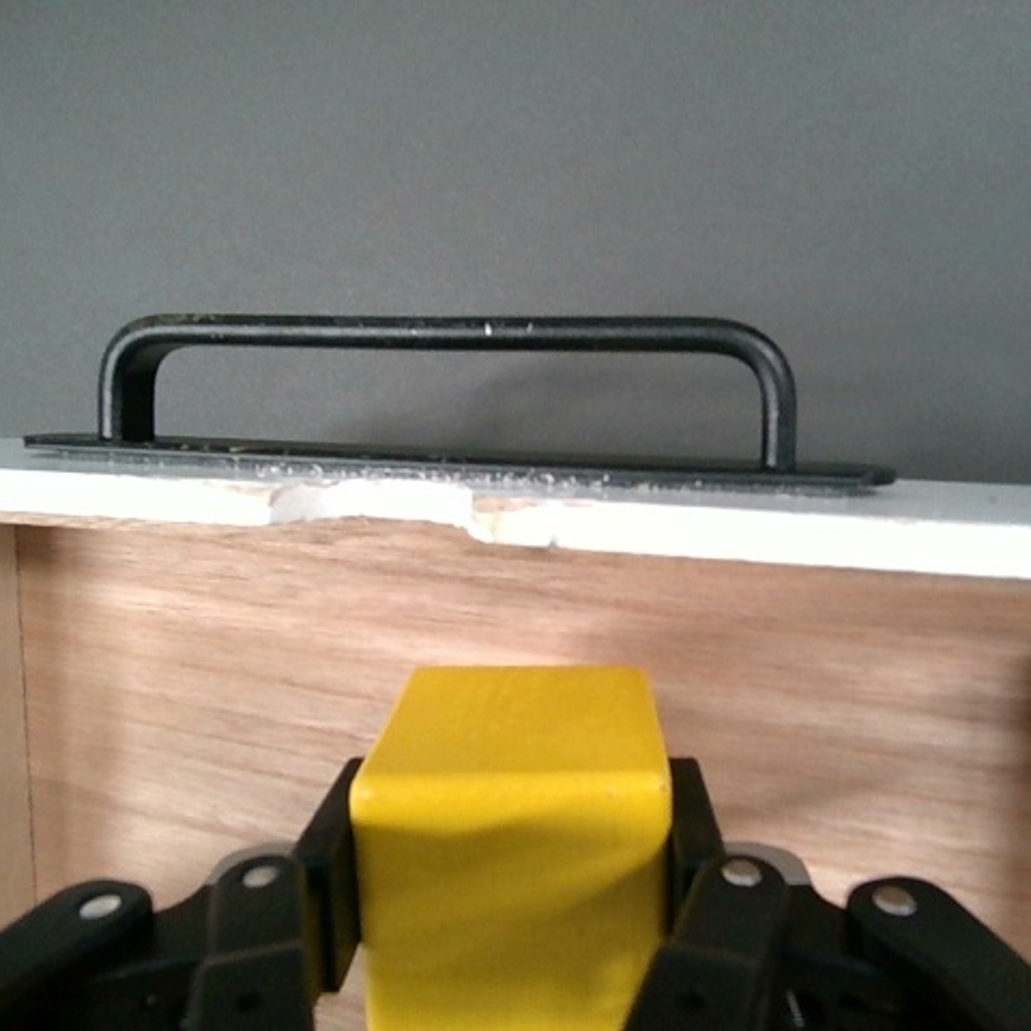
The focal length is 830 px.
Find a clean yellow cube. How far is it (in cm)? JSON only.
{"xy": [507, 800], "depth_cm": 12.6}
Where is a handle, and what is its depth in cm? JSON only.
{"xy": [147, 342], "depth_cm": 19.3}
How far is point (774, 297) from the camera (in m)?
0.301
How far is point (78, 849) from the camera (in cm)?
25.2
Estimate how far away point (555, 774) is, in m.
0.129
